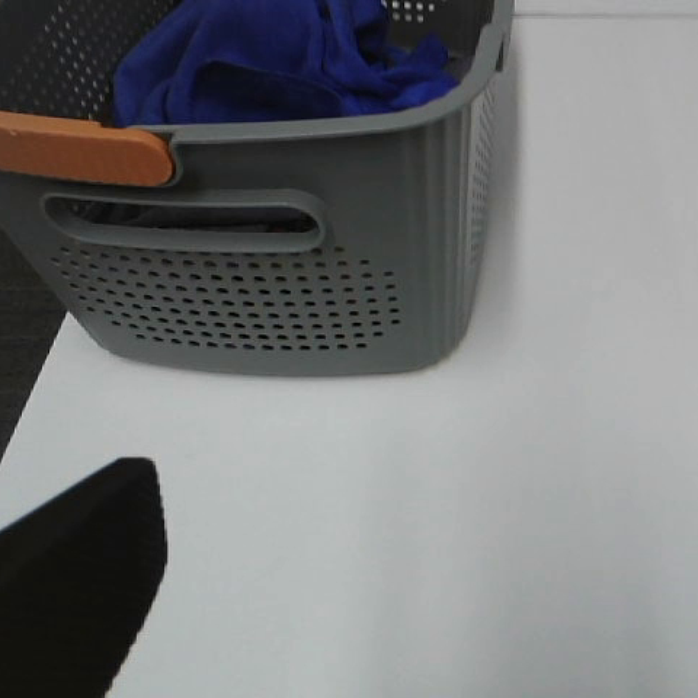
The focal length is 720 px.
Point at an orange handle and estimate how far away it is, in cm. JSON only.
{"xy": [74, 151], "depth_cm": 27.1}
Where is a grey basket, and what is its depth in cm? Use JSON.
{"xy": [278, 277], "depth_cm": 34.4}
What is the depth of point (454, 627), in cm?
33.7
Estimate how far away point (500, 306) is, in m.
0.45
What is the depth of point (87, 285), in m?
0.36
